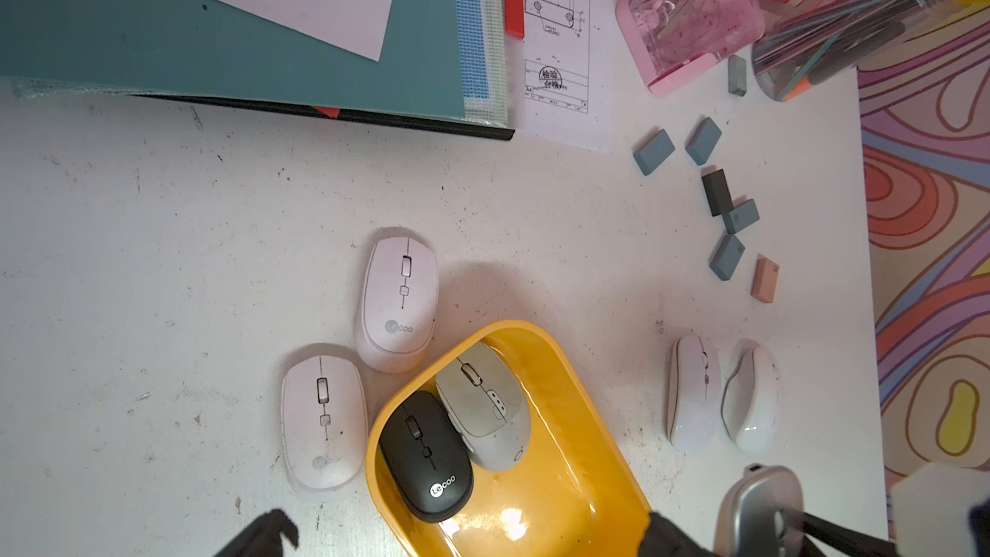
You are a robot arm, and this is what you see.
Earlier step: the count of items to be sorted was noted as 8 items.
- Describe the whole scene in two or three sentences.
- A scuffed white worktop holds several computer mice, with a black one and a grey one sitting in a yellow tray. Small blue-grey, dark and pinkish blocks are scattered towards the upper right, near a pink container and a clear holder of pens. A teal folder-like item lies at the upper left, and a colourful swirling pattern is visible along the right edge.
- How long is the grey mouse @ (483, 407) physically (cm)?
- ~9.1 centimeters.
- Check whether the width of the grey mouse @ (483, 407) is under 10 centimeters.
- Yep.
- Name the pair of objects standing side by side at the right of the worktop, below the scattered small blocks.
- two white computer mice
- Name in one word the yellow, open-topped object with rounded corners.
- tray
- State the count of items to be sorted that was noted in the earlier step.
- 8 items
